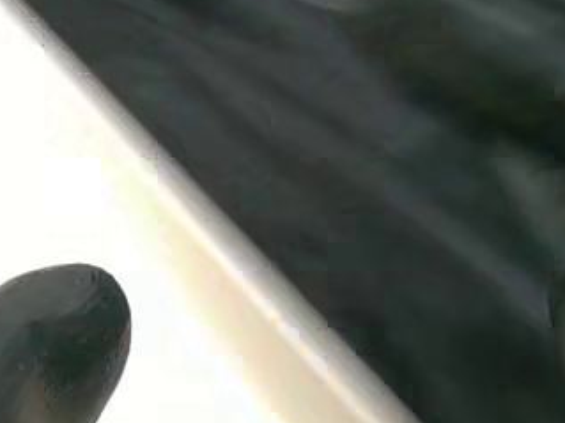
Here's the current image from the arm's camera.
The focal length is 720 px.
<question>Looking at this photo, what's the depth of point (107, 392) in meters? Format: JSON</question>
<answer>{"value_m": 0.095}</answer>
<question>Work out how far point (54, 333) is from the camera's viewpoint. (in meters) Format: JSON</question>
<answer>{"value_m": 0.076}</answer>
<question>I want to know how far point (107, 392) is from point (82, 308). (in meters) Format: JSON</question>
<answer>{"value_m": 0.016}</answer>
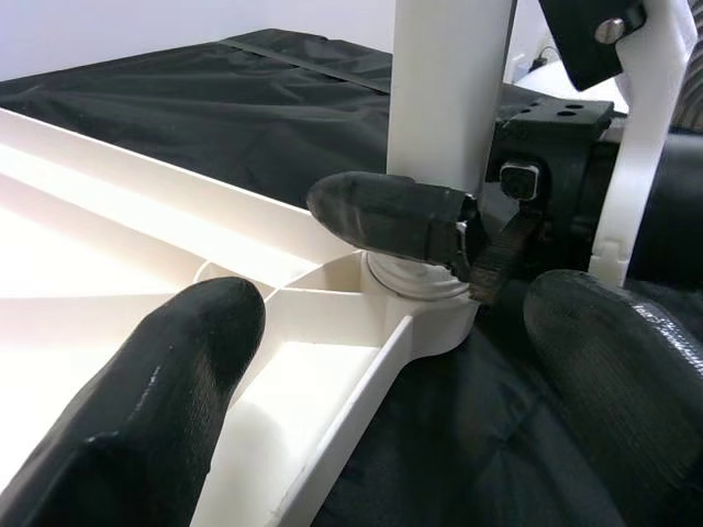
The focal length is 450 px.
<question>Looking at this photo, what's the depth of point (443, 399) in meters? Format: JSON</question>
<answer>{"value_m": 0.162}</answer>
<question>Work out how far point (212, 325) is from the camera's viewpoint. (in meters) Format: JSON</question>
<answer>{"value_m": 0.075}</answer>
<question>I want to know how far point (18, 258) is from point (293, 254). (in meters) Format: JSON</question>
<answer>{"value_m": 0.132}</answer>
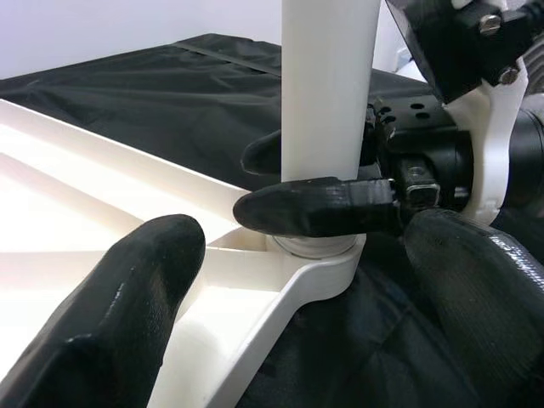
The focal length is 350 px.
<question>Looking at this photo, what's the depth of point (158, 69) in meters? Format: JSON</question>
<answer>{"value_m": 0.470}</answer>
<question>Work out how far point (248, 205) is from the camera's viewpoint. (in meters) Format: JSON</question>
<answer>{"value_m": 0.145}</answer>
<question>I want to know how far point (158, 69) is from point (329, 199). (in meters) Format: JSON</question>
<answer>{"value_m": 0.427}</answer>
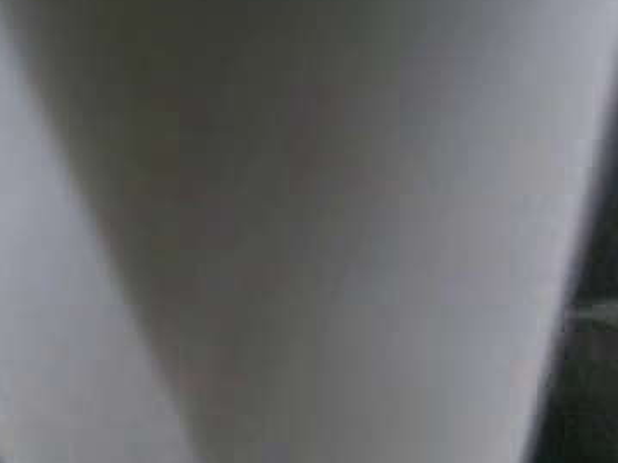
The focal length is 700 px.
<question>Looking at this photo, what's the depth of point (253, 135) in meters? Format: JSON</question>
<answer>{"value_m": 0.066}</answer>
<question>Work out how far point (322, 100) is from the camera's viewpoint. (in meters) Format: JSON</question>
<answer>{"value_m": 0.066}</answer>
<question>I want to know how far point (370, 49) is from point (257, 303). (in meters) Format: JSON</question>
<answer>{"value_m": 0.028}</answer>
